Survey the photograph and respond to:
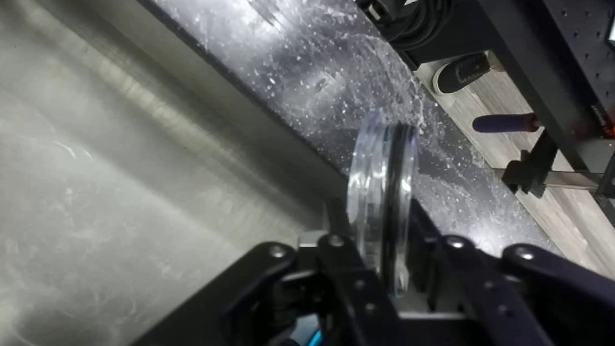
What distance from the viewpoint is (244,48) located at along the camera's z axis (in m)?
0.215

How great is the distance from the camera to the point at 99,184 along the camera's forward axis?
0.305m

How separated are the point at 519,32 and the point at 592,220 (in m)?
2.013

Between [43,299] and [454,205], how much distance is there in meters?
0.316

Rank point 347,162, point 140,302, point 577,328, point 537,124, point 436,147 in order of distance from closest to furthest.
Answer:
point 577,328 → point 347,162 → point 436,147 → point 140,302 → point 537,124

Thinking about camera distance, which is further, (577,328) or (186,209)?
(186,209)

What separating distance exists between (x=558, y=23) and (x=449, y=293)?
1.079 feet

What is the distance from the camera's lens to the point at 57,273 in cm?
30.3

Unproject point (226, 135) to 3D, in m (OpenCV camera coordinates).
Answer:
(-0.067, -0.031, 0.333)

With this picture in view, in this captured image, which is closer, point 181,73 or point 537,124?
point 181,73

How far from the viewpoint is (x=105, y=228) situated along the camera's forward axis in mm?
313

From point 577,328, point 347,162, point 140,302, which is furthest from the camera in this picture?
point 140,302

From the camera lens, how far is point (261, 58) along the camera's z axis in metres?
0.220

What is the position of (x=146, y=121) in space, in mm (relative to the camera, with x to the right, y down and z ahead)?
(-123, -40, 308)

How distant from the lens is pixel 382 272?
0.155m

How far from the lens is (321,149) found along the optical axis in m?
0.244

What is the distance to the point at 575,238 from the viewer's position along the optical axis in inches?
74.28

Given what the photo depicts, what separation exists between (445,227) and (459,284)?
211 millimetres

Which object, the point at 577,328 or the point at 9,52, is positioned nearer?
the point at 577,328

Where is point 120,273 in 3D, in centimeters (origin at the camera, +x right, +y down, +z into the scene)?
(-15.0, 8.1, 32.4)

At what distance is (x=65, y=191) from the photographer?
29.6 centimetres

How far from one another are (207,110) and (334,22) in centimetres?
12.9

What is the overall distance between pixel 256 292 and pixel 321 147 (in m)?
0.151
